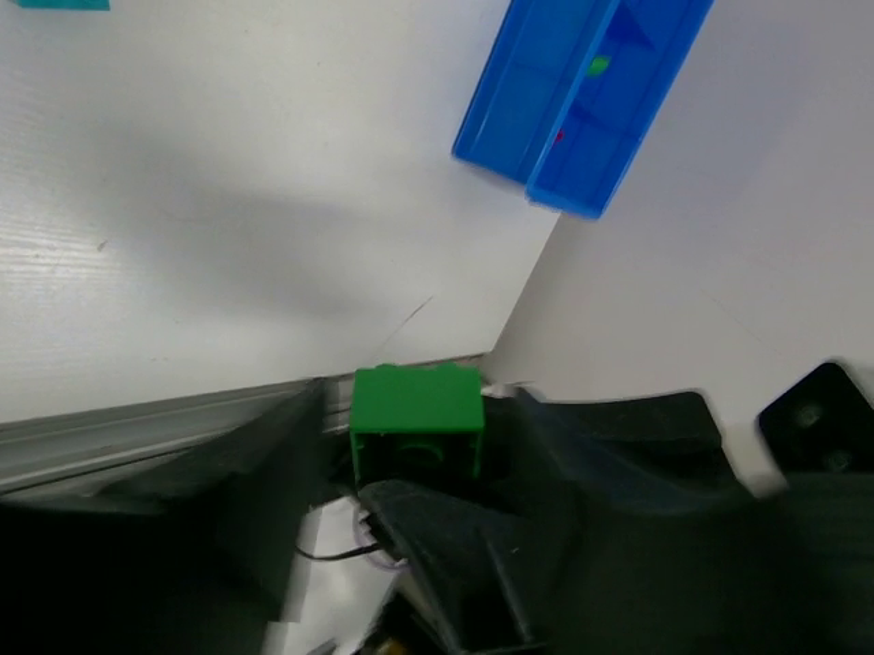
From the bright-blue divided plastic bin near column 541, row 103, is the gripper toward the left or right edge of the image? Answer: left
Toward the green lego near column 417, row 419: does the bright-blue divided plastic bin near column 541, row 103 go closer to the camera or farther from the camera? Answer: closer
